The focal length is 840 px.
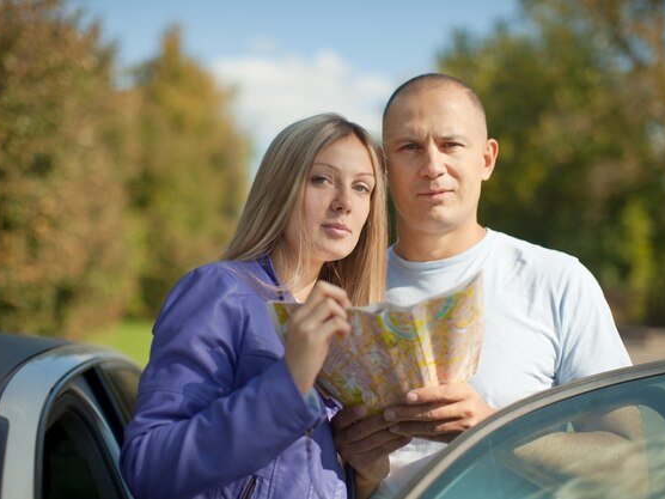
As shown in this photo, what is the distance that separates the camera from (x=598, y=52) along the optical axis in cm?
2521

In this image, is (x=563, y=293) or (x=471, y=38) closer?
(x=563, y=293)

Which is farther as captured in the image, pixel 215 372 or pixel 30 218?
pixel 30 218

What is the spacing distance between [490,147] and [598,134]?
22.9m

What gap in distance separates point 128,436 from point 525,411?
0.79 m

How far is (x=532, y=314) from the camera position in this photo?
2.38 meters

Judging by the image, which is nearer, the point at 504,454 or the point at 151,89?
the point at 504,454

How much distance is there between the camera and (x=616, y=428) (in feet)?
5.82

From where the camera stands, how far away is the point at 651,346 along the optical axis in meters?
14.7

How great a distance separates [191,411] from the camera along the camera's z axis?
1.67m

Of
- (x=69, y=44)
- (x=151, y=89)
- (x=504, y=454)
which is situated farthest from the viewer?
(x=151, y=89)

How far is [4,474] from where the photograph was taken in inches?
78.0

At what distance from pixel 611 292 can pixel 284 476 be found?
80.2 feet

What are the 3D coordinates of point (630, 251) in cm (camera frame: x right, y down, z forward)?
(933, 7, 2628)

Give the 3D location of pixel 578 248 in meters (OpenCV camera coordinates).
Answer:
(7.99, -0.04, 27.30)

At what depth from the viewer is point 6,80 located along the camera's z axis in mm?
8366

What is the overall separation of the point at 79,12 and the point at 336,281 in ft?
29.3

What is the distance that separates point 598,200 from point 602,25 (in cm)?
559

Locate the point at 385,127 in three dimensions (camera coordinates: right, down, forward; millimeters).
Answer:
(171, -393, 2699)

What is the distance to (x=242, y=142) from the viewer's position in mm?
35339

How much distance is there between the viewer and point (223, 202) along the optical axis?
112 feet

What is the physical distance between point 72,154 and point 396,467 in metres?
9.11

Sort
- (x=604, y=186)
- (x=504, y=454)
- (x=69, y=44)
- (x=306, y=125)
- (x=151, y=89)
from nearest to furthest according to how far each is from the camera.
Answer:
(x=504, y=454)
(x=306, y=125)
(x=69, y=44)
(x=604, y=186)
(x=151, y=89)
